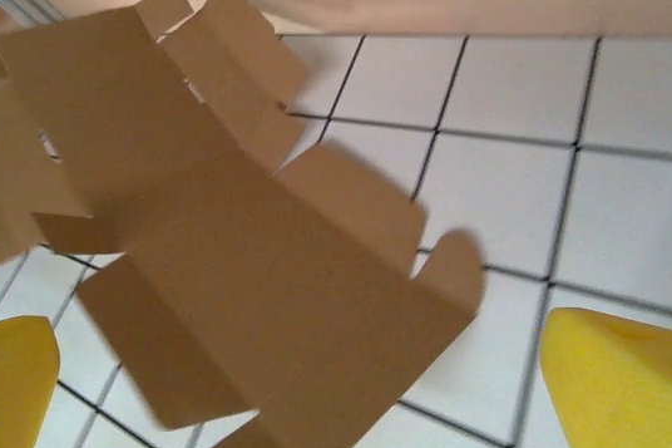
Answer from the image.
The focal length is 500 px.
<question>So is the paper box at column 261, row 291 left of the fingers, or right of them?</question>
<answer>Left, judging by the image.</answer>
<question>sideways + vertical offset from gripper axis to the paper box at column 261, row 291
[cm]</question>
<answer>Move 1.8 centimeters to the left and 16.1 centimeters down.</answer>
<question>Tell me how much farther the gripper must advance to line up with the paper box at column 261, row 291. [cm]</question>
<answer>Approx. 19.3 centimeters.</answer>
